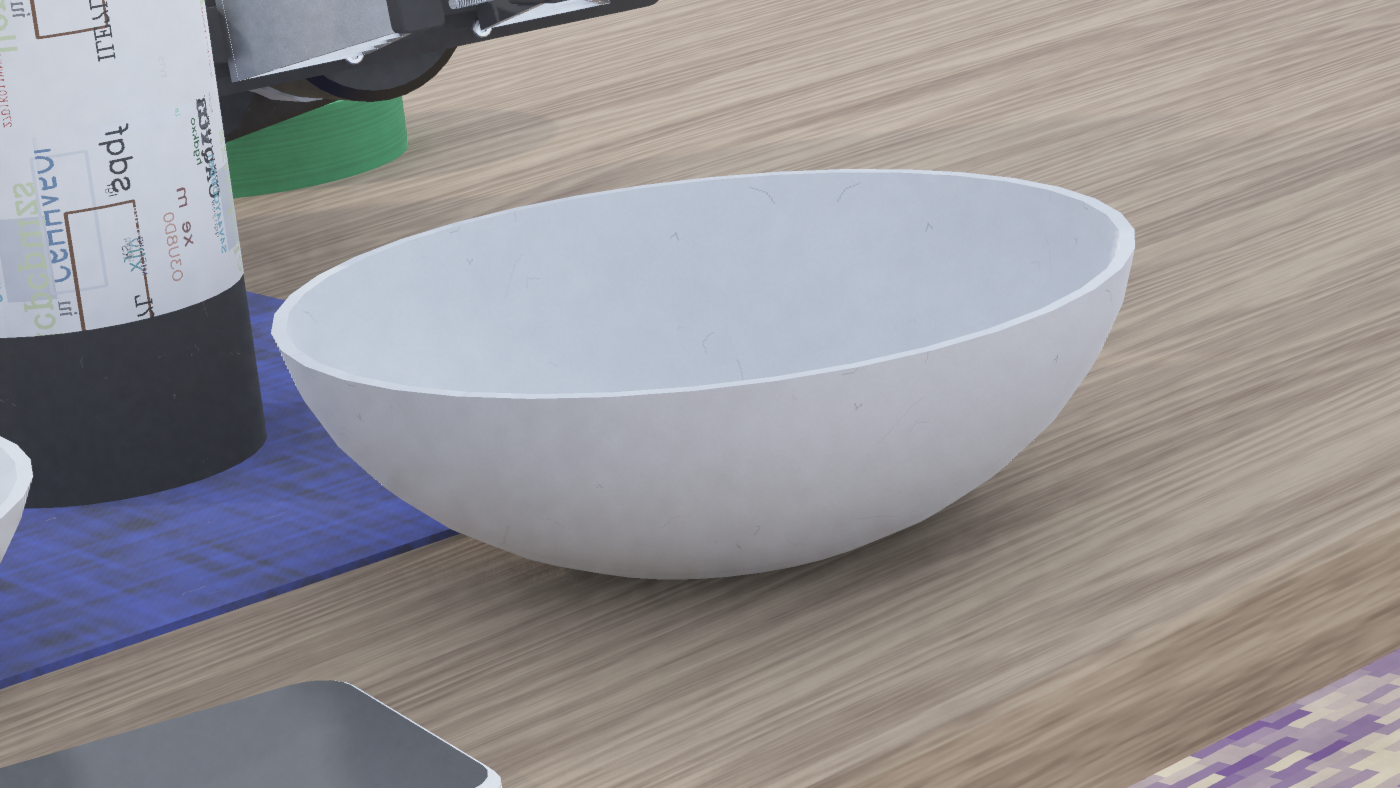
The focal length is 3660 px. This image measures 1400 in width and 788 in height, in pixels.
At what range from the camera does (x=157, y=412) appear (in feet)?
2.70

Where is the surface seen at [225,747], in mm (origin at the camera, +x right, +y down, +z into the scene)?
(-84, 62, 646)

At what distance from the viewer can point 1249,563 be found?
2.319 ft

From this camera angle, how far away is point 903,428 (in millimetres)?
681

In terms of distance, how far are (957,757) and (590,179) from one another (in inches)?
19.04

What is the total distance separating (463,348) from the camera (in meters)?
0.81

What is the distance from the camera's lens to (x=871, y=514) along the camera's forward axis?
701 mm

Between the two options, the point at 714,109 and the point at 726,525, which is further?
the point at 714,109

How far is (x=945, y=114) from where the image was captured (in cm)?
113.8

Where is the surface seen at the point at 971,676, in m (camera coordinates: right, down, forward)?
(0.049, 0.051, 0.664)

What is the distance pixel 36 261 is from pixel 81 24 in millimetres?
54

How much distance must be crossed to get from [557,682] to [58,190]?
19.2 centimetres

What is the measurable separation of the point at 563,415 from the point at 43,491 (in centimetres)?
19.5

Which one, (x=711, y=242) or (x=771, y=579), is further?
(x=711, y=242)

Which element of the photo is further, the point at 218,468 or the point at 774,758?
the point at 218,468

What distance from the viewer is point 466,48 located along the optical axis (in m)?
1.34

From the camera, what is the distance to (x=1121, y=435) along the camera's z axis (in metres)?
0.80
